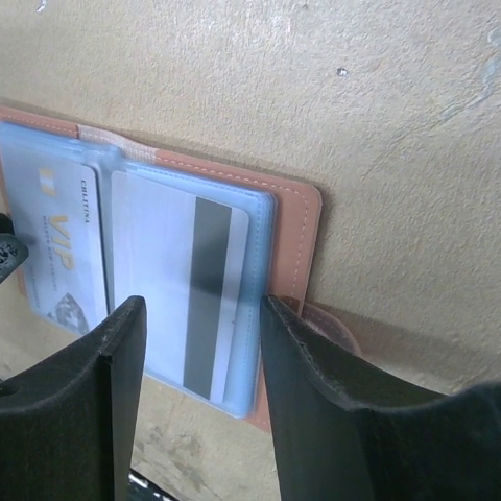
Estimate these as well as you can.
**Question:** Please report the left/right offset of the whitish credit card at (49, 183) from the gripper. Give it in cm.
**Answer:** It comes to 6.2 cm to the left.

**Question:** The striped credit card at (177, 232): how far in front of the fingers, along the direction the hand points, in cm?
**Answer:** Around 2.4 cm to go.

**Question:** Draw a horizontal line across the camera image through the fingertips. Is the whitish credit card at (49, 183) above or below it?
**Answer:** The whitish credit card at (49, 183) appears above the fingertips in the camera image.

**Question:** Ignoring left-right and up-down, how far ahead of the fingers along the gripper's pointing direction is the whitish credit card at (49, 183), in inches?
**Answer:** Roughly 2.2 in.

